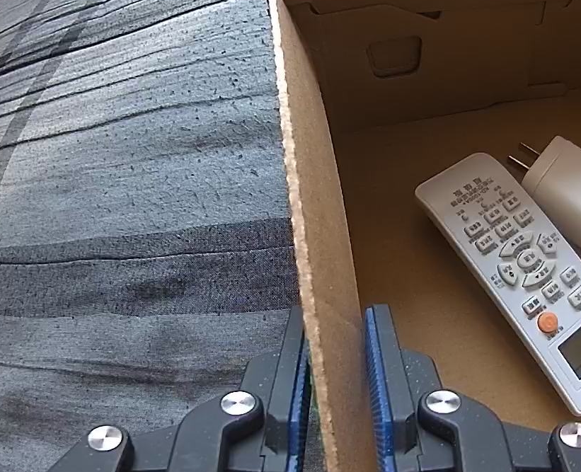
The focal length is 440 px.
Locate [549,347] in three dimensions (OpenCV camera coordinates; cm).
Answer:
(10.8, 4.9, 15.7)

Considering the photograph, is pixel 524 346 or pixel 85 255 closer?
pixel 524 346

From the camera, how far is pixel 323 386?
0.276 feet

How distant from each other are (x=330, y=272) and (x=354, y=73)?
0.476 feet

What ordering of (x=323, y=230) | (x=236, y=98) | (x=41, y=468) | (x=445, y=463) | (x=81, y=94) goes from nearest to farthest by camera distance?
(x=445, y=463), (x=323, y=230), (x=41, y=468), (x=236, y=98), (x=81, y=94)

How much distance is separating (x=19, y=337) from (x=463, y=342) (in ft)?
0.852

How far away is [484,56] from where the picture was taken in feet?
0.696

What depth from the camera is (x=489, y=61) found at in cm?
21.6

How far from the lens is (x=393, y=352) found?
0.318ft

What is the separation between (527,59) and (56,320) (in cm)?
32.2

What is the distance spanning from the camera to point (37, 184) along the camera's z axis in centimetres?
30.1

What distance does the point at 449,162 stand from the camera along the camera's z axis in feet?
0.754

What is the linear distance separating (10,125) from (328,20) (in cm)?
33.3

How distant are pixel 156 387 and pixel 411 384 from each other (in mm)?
156

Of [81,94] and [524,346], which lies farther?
[81,94]

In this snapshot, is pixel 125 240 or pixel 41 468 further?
pixel 125 240

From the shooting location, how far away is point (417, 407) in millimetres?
80

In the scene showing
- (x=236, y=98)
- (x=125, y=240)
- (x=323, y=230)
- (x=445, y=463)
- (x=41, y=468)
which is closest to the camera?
(x=445, y=463)

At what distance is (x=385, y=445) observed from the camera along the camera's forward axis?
0.246 feet

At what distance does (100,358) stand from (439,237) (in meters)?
0.191

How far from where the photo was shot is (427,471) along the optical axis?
67mm

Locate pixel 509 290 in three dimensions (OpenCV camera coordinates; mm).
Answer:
(94, 25, 171)

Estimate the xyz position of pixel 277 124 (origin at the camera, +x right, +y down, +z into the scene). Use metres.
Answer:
(-0.009, -0.070, 0.272)
